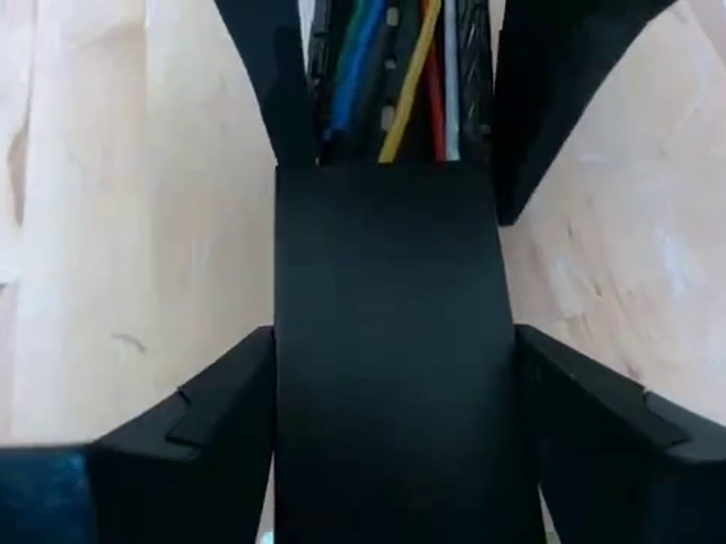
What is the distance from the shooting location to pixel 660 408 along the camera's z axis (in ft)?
0.23

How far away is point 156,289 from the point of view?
5.63 inches

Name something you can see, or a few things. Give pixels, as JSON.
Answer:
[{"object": "cables", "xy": [390, 68]}]

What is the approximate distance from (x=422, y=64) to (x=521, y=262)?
66 mm

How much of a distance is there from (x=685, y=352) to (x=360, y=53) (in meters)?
0.12

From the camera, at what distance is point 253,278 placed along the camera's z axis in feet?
0.47

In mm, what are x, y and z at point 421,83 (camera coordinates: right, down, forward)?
(14, -45, 117)

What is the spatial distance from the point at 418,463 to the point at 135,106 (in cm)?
14.7

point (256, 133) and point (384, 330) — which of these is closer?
point (384, 330)

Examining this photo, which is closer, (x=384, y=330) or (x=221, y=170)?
(x=384, y=330)

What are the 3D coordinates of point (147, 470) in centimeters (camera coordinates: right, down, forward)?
(-1.9, 1.8, 4.4)

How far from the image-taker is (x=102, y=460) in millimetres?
37

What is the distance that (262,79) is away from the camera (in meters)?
0.09

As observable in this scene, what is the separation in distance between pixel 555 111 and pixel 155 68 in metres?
0.14

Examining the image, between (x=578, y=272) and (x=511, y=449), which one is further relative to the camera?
(x=578, y=272)

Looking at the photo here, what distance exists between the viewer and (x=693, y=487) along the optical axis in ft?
0.18

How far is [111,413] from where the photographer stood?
0.13 m

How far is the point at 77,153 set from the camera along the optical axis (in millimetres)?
158
